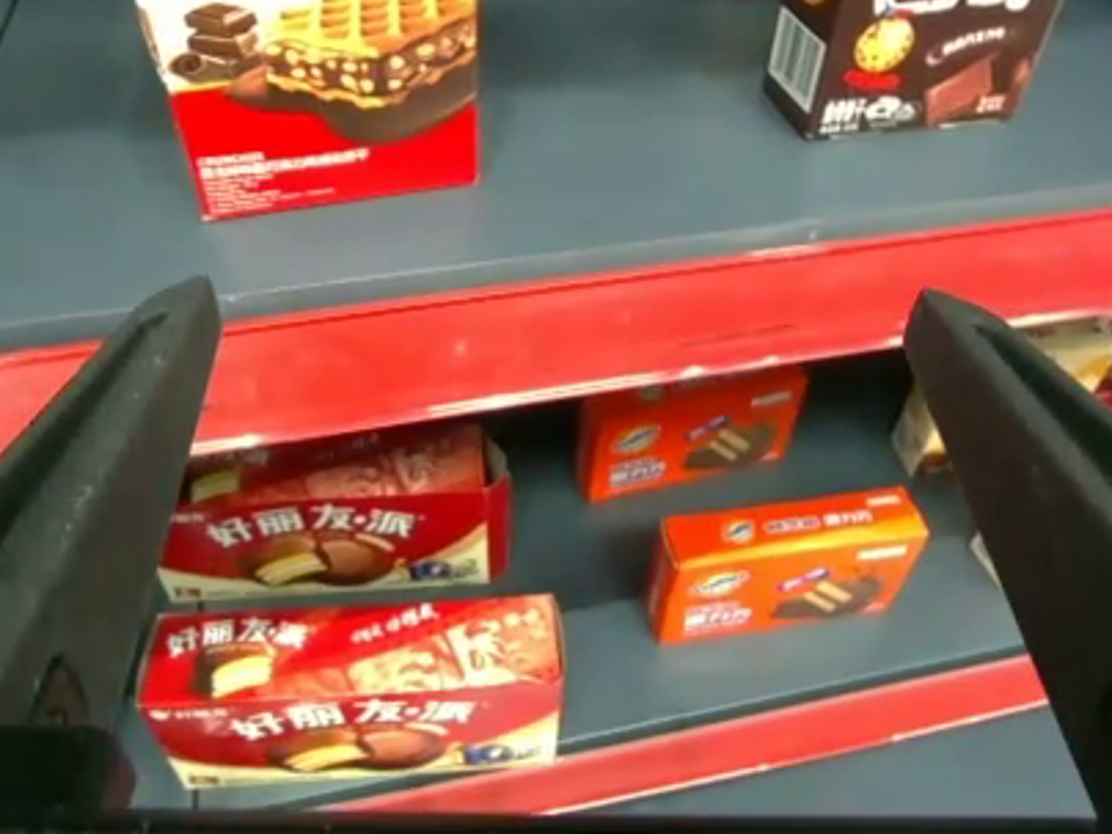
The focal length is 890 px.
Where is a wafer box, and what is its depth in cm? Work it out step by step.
Location: (794, 562)
Edges: (653, 582), (923, 546)
Size in pixels = √((923 - 653)² + (582 - 546)²) = 272 px
True size ≈ 17.6 cm
Distance = focal length · true size / size in pixels = 890 · 17.6 / 272 = 57.6 cm
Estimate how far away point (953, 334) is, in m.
0.111
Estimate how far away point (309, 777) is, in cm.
53.3
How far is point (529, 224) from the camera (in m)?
0.303
